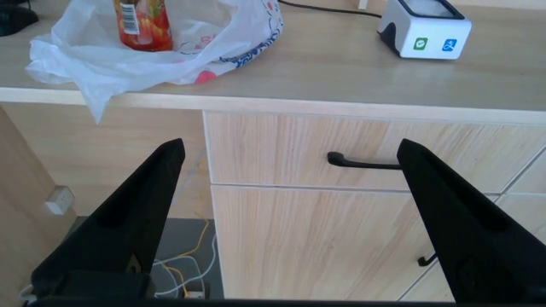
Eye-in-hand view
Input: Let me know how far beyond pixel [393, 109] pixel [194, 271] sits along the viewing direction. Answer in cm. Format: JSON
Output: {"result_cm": 79.1}
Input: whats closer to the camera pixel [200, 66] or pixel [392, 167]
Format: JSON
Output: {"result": "pixel [200, 66]"}
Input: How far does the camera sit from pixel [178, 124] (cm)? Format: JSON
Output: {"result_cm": 93.9}
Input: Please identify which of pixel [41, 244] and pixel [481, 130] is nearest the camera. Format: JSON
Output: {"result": "pixel [481, 130]"}
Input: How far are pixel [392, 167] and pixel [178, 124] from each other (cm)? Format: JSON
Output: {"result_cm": 74.3}
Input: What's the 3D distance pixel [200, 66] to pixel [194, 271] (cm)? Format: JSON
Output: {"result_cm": 101.0}
